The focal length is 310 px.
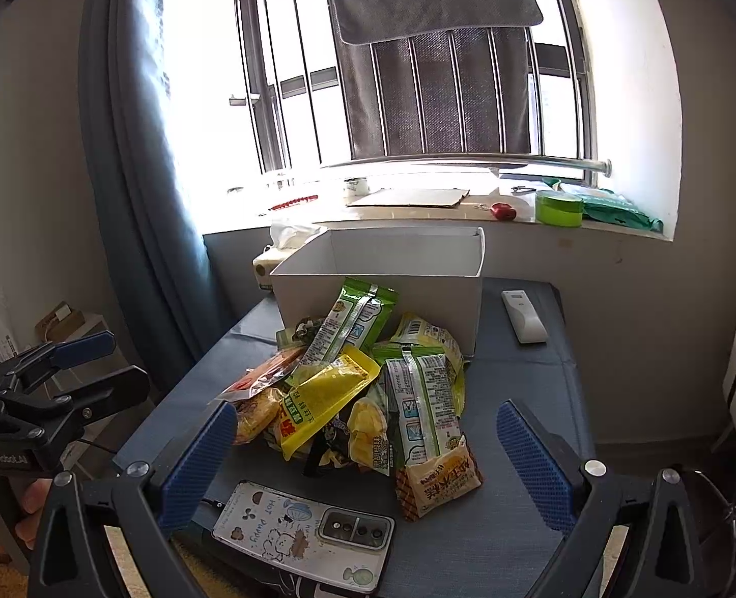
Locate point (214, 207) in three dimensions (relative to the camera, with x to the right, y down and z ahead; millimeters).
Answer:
(-466, -284, 849)

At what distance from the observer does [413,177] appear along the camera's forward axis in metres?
0.975

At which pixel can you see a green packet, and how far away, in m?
(355, 317), 0.349 m

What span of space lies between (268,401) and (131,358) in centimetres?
93.0

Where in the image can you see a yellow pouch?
(319, 399)

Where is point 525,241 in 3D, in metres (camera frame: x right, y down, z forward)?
(0.296, -0.111, 0.533)

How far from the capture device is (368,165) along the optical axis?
0.984 m

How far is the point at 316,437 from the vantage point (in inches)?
10.02

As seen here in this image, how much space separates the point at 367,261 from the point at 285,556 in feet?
1.636

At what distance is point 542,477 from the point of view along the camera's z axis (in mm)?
69

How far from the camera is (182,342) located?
31.57 inches

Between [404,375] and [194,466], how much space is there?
23.6 centimetres

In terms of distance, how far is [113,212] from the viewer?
59.3cm

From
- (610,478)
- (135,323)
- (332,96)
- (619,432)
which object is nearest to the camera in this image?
(610,478)

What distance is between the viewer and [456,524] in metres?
0.209

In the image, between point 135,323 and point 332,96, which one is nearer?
point 135,323

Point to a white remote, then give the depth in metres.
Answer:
(522, 315), 0.420 metres

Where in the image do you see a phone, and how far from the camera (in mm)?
[304,536], 204 mm

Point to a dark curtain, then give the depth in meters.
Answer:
(136,175), 0.555 meters

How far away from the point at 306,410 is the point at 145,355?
0.944 m

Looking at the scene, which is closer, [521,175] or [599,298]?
[599,298]

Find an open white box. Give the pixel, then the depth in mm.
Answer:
(385,277), 376 mm

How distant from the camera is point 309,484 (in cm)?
26.2
